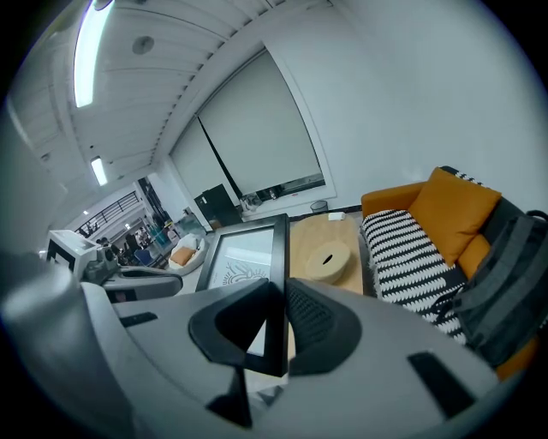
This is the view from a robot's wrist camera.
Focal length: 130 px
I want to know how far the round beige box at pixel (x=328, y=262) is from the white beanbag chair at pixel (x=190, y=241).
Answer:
278 cm
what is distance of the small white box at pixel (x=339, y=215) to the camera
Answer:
87 cm
